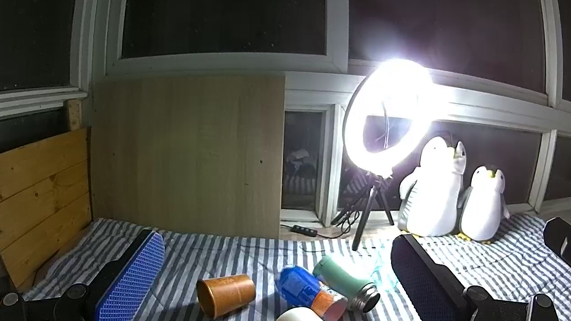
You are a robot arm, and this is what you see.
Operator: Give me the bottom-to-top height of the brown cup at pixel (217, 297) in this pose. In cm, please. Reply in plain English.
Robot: It's 7.0 cm tall.
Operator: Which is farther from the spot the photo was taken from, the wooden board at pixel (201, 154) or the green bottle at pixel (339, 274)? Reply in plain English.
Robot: Looks like the wooden board.
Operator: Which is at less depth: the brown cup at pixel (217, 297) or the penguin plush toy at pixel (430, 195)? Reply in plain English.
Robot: It's the brown cup.
